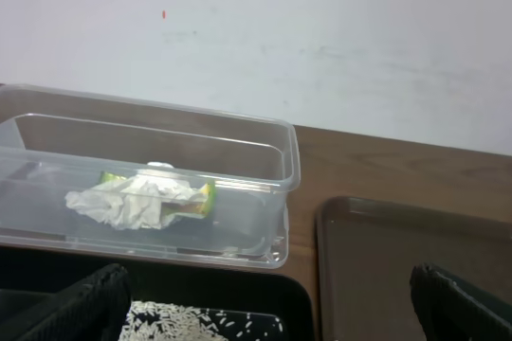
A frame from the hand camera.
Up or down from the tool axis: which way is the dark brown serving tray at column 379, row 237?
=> Down.
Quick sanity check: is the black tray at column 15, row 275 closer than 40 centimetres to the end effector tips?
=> Yes.
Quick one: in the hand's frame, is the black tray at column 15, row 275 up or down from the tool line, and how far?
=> Down 10.9 centimetres.
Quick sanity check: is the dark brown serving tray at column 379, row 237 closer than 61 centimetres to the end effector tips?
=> Yes.
